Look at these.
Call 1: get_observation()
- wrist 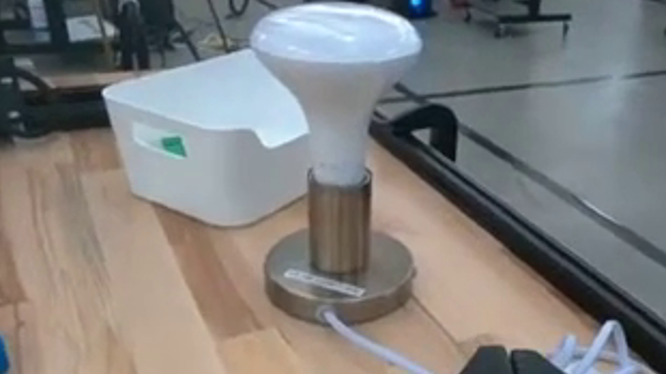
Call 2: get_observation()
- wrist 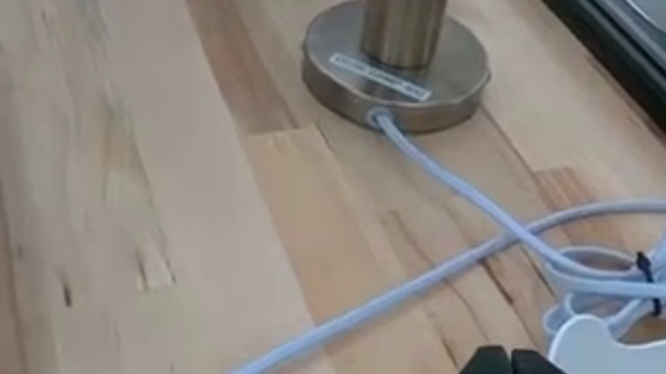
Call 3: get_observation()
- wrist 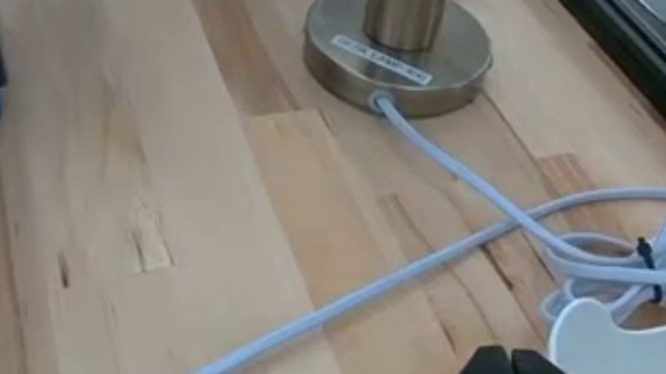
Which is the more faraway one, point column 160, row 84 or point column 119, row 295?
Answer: Point column 160, row 84.
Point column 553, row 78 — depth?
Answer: Around 1.3 feet.
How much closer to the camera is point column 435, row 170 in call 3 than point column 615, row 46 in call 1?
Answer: 13.8 feet.
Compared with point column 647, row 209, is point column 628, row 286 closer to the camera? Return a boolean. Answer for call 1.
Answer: True
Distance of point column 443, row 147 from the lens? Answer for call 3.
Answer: Around 1.1 feet.
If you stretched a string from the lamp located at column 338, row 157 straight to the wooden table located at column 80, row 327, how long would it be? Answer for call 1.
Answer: Around 0.6 feet.
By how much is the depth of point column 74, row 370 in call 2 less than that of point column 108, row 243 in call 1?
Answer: 0.9 feet.
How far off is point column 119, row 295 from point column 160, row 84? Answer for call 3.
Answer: Around 0.4 feet.
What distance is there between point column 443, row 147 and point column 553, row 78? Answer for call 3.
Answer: Around 0.3 feet.
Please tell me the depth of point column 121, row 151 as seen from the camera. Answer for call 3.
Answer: Around 1.0 feet.
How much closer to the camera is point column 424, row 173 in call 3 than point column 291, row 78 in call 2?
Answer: 0.2 feet.
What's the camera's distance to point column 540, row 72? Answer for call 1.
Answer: Around 13.0 feet.
